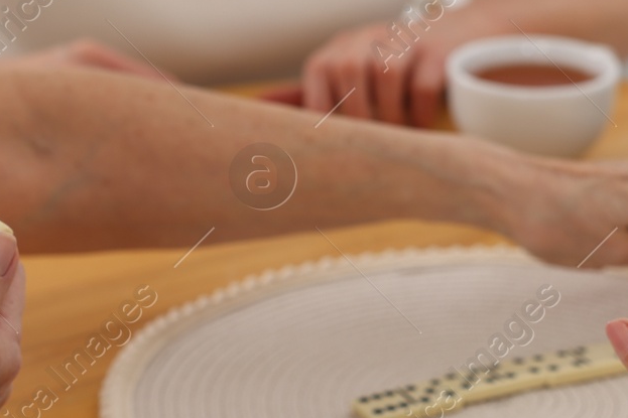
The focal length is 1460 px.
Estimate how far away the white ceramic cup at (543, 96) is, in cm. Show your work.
Endpoints: (447, 95), (616, 95)
Real size ~ 16.1 cm
Size in pixels = 616 - 447 = 169 px
Distance = focal length * real size / size in pixels = 1460 * 16.1 / 169 = 139.1 cm
